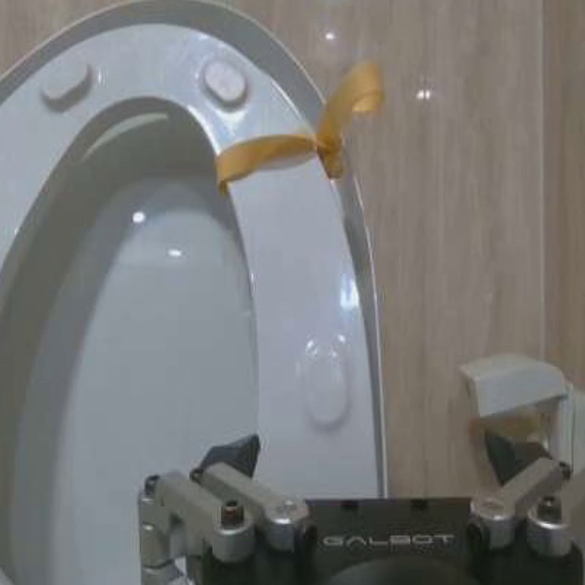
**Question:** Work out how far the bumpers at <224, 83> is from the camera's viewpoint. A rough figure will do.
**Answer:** about 15 inches

